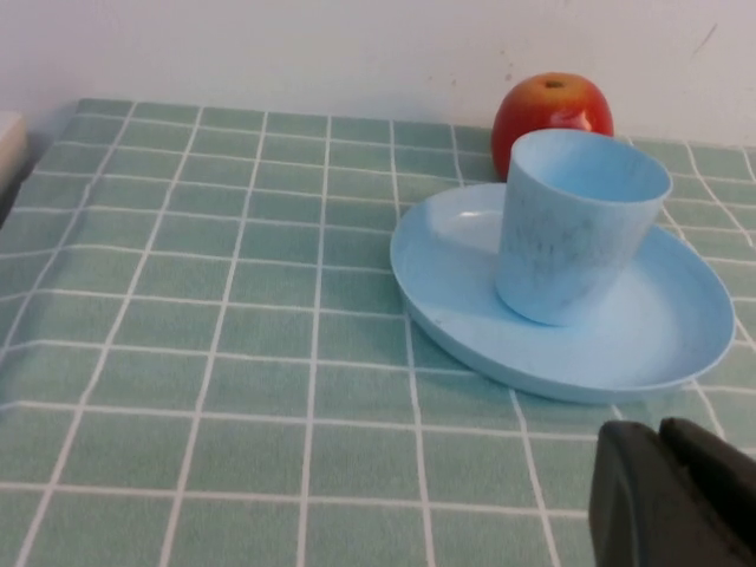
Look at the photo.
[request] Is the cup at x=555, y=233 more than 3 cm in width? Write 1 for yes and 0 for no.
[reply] 1
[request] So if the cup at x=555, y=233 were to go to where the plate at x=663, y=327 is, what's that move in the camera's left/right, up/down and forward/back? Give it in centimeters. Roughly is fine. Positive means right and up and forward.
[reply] +7, -5, +4
